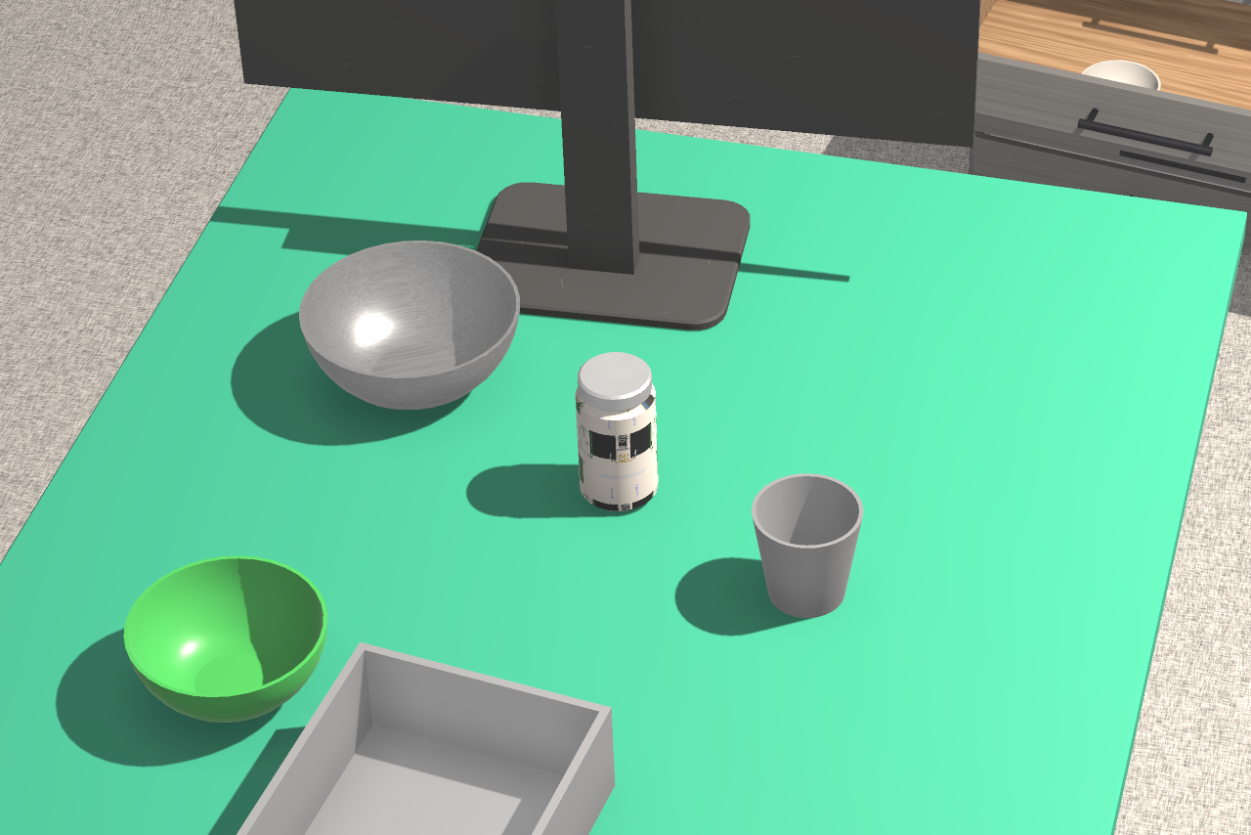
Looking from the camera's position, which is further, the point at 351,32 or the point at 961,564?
the point at 351,32

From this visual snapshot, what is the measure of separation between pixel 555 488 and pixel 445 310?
22.0 centimetres

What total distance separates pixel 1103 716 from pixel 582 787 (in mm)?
386

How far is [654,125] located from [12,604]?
2009 mm

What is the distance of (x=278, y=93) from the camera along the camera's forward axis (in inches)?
174.32

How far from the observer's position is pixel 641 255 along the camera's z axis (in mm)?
2757

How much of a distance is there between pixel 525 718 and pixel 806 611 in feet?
0.83

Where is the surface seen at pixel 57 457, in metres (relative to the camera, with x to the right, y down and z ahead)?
(-0.665, 0.046, 3.871)

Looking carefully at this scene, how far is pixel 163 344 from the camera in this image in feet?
8.86

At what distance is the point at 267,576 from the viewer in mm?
2416

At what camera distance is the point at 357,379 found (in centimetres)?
256.4

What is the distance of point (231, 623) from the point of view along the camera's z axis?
2427 millimetres

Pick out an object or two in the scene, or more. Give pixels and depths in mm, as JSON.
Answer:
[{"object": "monitor", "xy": [620, 80], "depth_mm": 2614}, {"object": "bowl", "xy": [410, 322], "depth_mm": 2694}]

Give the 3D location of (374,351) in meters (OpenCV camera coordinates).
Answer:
(-0.203, -0.053, 2.677)

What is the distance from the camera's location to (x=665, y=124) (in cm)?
434.6

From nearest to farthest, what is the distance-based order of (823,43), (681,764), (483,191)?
(681,764), (823,43), (483,191)

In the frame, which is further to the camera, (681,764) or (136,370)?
(136,370)

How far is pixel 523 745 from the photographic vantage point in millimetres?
2312
